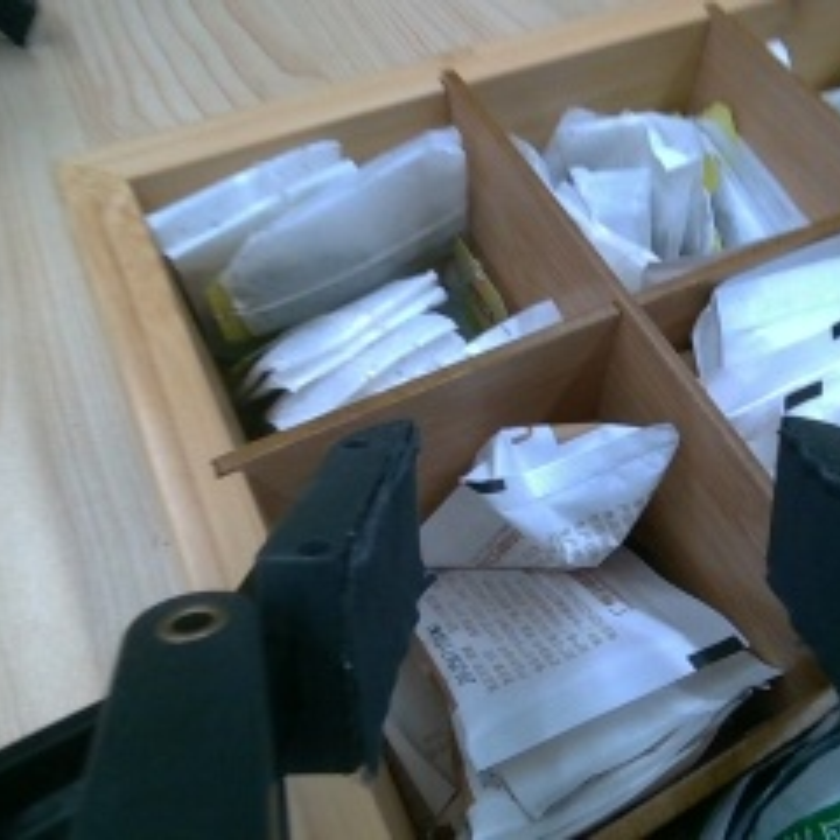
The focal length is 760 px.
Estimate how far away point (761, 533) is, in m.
0.113
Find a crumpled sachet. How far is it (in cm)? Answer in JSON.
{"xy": [565, 502], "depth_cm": 13.1}
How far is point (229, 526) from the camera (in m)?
0.109
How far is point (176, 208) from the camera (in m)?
0.141
